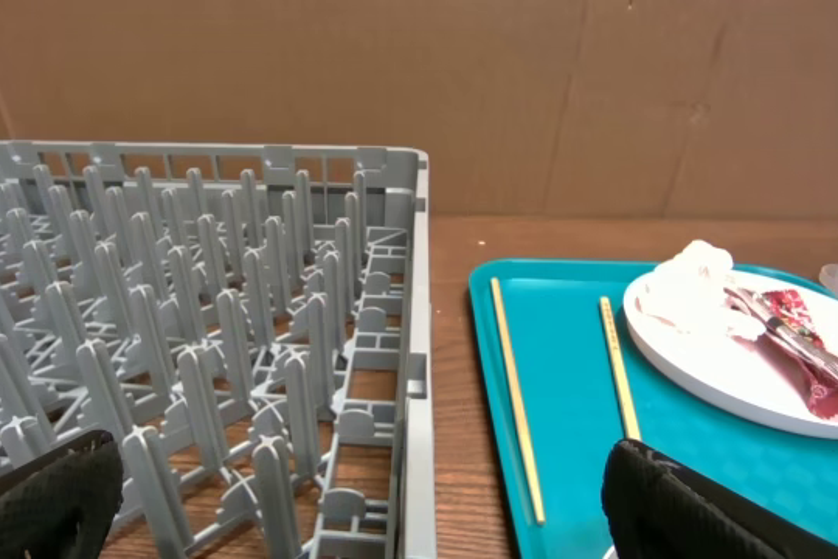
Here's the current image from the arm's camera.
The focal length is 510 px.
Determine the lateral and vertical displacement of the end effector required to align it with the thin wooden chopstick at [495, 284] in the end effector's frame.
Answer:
It's 0.116 meters to the right and 0.128 meters down.
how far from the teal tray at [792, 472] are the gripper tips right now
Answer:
I estimate 0.316 meters.
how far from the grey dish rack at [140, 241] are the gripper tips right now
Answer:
I estimate 0.362 meters.
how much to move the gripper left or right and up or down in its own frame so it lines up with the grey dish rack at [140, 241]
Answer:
Aligning the claw with the grey dish rack at [140, 241] in the end effector's frame takes 0.180 meters to the left and 0.077 meters down.
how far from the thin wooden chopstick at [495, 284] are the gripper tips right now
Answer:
I estimate 0.372 meters.
